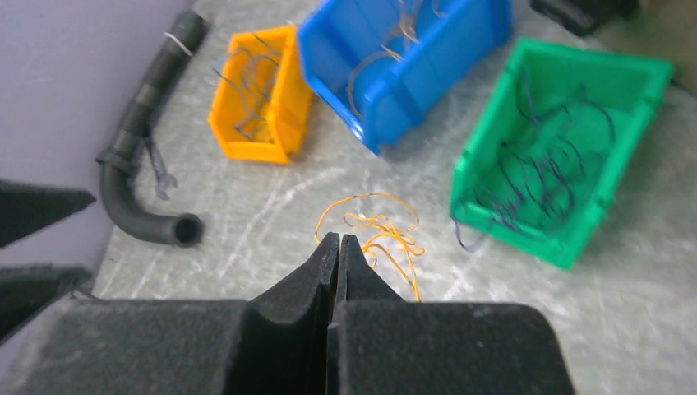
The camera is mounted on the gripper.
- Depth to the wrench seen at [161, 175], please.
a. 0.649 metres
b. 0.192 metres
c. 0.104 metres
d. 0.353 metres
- a. 0.649 metres
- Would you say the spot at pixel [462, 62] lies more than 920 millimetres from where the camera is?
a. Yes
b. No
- b. No
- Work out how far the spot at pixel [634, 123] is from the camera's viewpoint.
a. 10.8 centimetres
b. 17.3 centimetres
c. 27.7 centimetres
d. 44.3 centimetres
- c. 27.7 centimetres
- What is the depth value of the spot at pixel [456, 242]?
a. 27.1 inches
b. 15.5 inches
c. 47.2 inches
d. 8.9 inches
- b. 15.5 inches
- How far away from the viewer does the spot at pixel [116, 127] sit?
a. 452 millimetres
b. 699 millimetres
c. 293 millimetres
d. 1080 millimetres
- b. 699 millimetres
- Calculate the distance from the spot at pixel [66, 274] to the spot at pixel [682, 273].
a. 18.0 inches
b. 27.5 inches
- a. 18.0 inches
